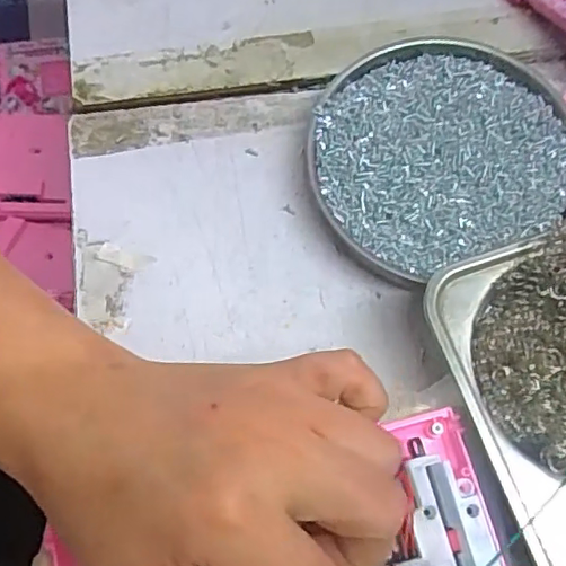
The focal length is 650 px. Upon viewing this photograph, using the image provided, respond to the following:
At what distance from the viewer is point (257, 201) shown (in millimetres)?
339

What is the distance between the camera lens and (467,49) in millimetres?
343

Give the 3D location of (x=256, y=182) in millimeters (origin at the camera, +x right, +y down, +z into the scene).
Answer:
(-14, -53, 343)

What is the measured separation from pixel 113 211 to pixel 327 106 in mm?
122

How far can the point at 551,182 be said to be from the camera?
31.6 cm

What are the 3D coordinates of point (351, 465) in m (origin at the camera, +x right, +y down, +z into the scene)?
(0.022, 0.058, 0.203)

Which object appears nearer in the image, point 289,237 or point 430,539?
point 430,539

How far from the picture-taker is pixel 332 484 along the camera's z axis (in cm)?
19.6

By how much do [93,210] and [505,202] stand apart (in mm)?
207

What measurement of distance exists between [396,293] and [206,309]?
0.310ft

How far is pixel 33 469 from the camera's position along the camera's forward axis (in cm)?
21.0

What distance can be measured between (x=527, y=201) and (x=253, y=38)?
0.573 ft

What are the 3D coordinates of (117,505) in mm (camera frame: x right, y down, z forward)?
(-49, 66, 193)

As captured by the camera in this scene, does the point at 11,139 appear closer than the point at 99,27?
No

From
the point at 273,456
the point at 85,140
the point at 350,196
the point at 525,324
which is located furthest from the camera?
the point at 85,140

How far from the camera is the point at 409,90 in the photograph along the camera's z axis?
1.099ft

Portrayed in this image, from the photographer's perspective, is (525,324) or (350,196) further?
(350,196)

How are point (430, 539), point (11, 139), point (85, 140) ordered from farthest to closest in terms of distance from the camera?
point (11, 139), point (85, 140), point (430, 539)

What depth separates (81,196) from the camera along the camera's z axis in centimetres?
34.2

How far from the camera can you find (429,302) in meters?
0.27

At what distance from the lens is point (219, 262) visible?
32.9 centimetres

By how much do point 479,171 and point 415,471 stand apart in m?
0.16

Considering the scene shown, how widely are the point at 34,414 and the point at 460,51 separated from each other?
27.3 centimetres
